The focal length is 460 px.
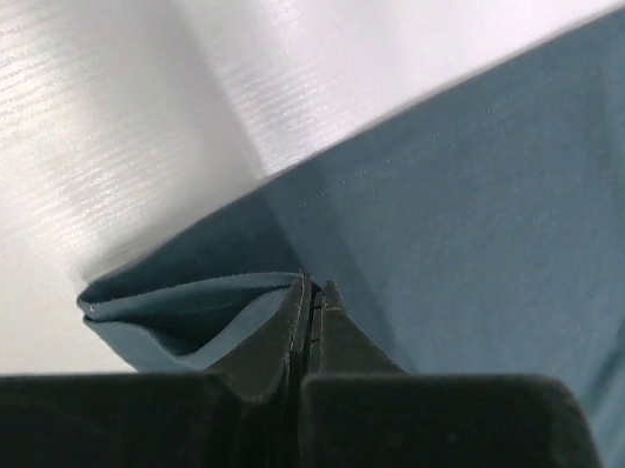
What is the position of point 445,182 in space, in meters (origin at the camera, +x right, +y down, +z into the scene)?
(0.061, -0.023, 0.208)

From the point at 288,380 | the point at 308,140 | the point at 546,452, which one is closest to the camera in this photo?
the point at 546,452

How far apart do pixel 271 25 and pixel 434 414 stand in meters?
0.161

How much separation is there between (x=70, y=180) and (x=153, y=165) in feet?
0.097

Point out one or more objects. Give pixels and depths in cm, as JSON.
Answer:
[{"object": "teal-blue t-shirt", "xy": [525, 214], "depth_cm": 22.7}]

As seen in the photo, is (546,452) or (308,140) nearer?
(546,452)

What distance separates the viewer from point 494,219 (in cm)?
22.4

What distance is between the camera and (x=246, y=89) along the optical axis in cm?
17.2

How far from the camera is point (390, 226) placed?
0.690ft

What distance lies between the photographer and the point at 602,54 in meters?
0.199

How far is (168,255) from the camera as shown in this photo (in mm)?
189

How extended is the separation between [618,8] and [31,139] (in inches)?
9.56

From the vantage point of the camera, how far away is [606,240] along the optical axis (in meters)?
0.249

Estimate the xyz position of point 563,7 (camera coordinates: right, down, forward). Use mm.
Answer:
(106, -96, 187)

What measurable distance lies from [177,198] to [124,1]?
0.070 meters

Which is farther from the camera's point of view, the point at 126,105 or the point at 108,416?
the point at 126,105

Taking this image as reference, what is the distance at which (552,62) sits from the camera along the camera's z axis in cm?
19.5

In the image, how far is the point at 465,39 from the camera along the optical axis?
18.3 cm
